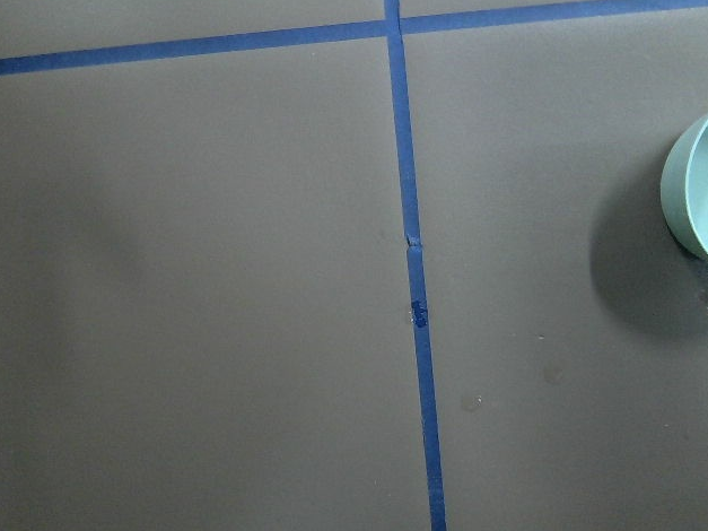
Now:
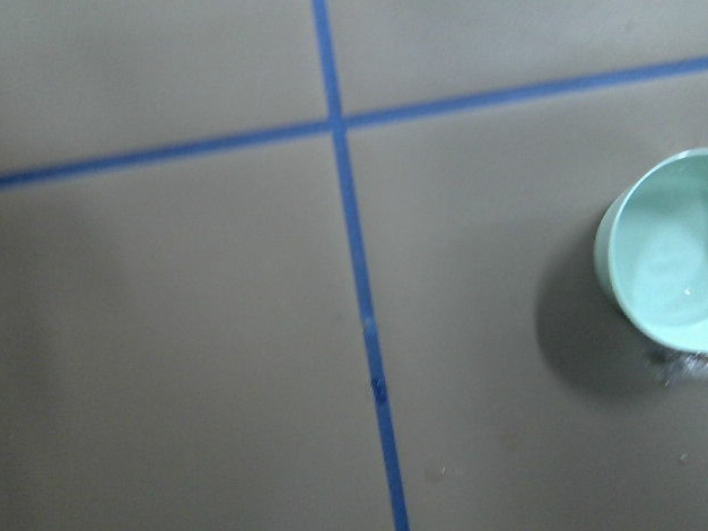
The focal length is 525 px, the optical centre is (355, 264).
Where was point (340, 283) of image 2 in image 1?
[386, 197]
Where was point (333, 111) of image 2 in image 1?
[390, 9]
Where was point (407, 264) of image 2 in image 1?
[458, 183]
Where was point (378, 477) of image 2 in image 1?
[412, 403]
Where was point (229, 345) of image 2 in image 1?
[265, 256]
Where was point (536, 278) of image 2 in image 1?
[596, 206]
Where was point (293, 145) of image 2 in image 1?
[345, 44]
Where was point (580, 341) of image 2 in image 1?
[636, 277]
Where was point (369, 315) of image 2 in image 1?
[415, 234]
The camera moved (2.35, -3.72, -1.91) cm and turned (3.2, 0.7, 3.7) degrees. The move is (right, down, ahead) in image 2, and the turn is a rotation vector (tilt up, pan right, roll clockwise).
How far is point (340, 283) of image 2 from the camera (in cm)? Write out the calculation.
Match in image 1: (386, 197)
Lens distortion: small
Corrected for the turn = (386, 197) rotated by (-3.2, -0.7, -3.7) degrees = (376, 225)
Disparity in y = 225 - 283 = -58 px
Pixels from centre = 225 - 264 = -39 px
Depth = (focal length × move down - pixels from centre × move ahead) / disparity = (525 × (-3.72) - (-39) × (-1.91)) / (-58) = (-1953 - 74.49) / (-58) = -2027.49 / (-58) = 35.0 cm
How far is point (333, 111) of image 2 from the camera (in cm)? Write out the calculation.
Match in image 1: (390, 9)
Lens distortion: small
Corrected for the turn = (390, 9) rotated by (-3.2, -0.7, -3.7) degrees = (368, 43)
Disparity in y = 43 - 111 = -68 px
Pixels from centre = 43 - 264 = -221 px
Depth = (focal length × move down - pixels from centre × move ahead) / disparity = (525 × (-3.72) - (-221) × (-1.91)) / (-68) = (-1953 - 422.11) / (-68) = -2375.11 / (-68) = 34.9 cm
